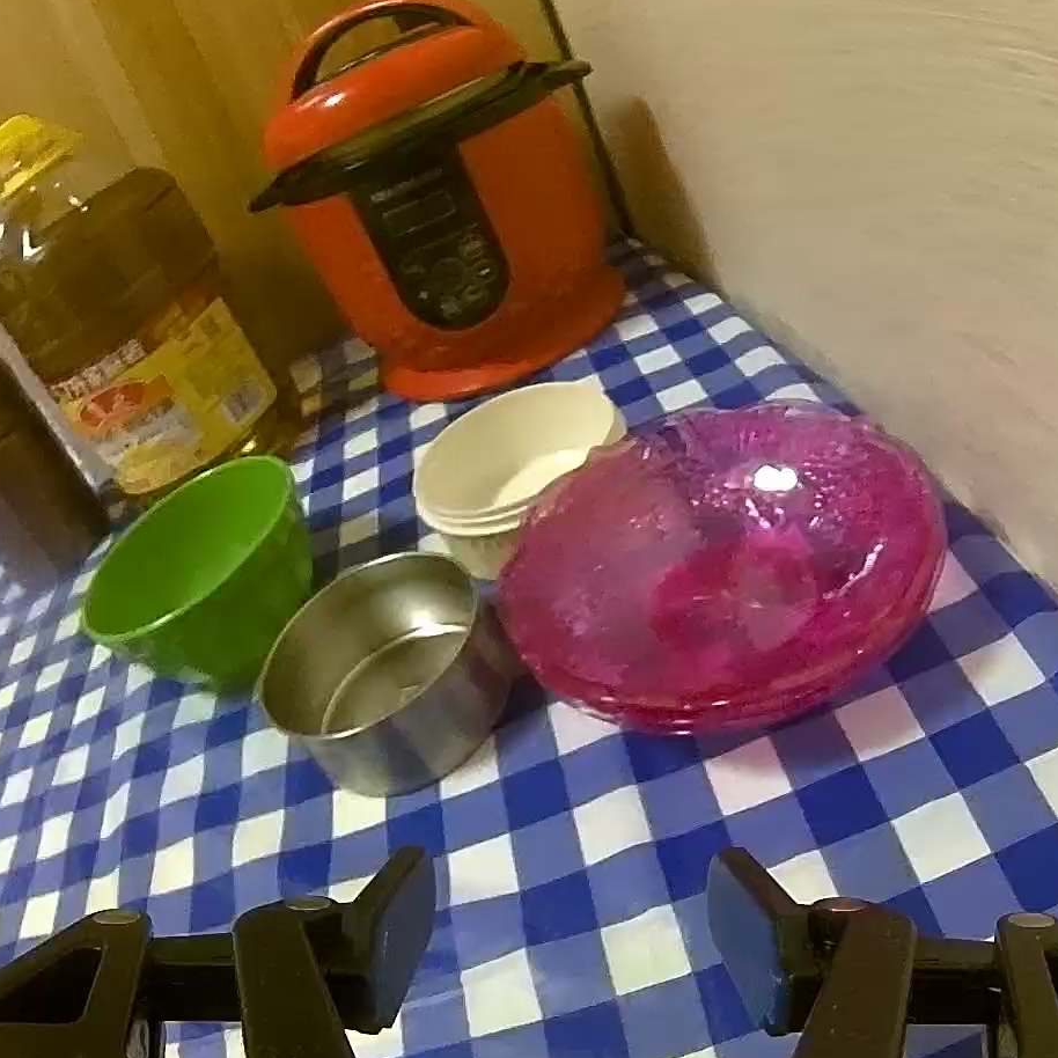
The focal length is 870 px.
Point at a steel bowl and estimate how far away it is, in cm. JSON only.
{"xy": [389, 658], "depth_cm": 44.1}
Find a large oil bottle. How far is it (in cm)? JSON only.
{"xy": [129, 322], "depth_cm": 52.0}
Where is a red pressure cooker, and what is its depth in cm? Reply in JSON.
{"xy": [453, 206], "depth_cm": 49.0}
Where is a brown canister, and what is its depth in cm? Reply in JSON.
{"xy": [7, 461], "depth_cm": 61.0}
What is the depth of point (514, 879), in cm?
32.7
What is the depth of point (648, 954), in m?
0.288
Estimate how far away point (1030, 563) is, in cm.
34.6
